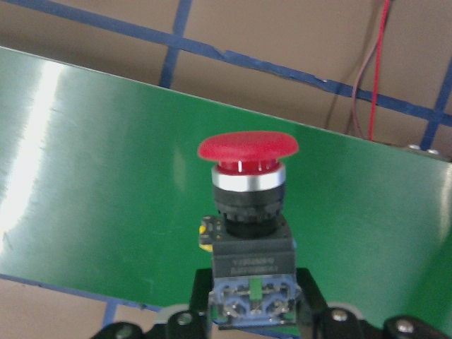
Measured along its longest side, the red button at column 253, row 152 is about 3.9 centimeters.
